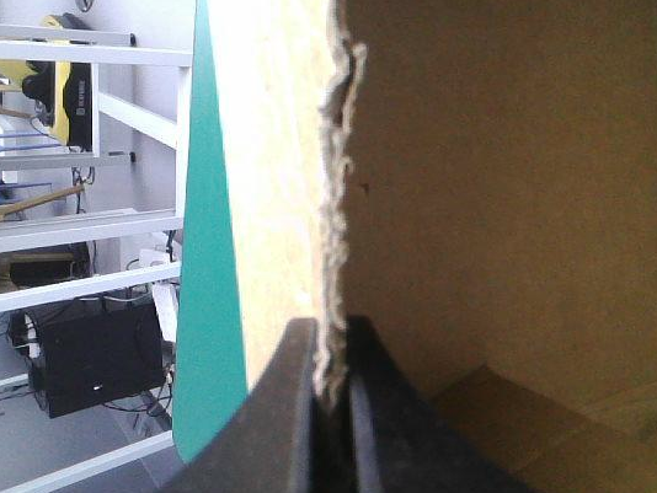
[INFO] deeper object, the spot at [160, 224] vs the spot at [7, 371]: the spot at [7, 371]
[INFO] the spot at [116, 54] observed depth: 2.22 m
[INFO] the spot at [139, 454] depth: 3.12 m
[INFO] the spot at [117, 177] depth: 3.74 m
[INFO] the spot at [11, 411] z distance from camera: 3.40 m
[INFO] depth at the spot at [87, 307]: 2.76 m
